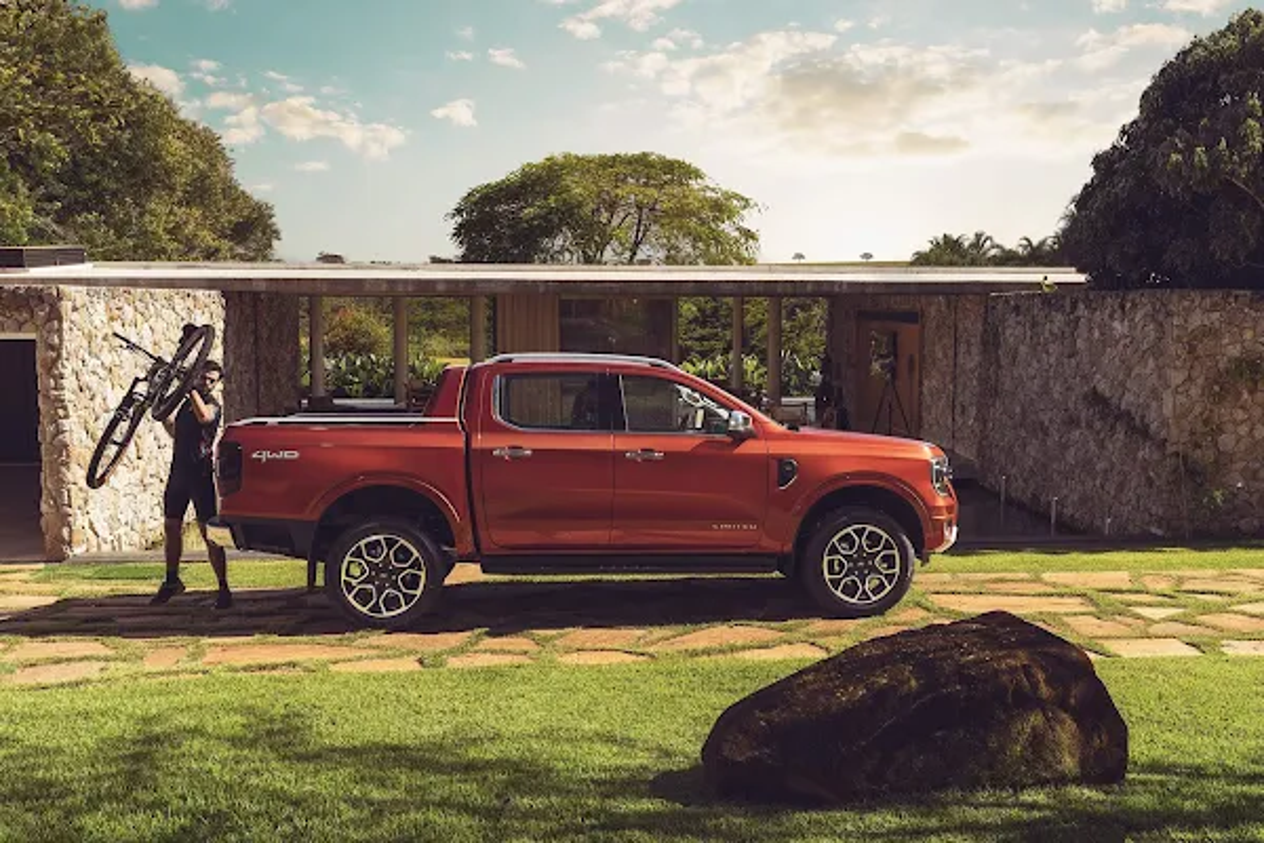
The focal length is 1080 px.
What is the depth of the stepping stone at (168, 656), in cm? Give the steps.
Endpoints: (143, 660), (187, 656)
True size ≈ 29.4 cm
Size in pixels = sqrt((187 - 143)^2 + (660 - 656)^2) = 44 px
Depth = focal length * true size / size in pixels = 1080 * 29.4 / 44 = 721.6 cm
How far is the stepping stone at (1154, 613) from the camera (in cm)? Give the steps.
Endpoints: (1130, 609), (1185, 610)
True size ≈ 42.1 cm
Size in pixels = sqrt((1185 - 1130)^2 + (610 - 609)^2) = 55 px
Depth = focal length * true size / size in pixels = 1080 * 42.1 / 55 = 826.7 cm
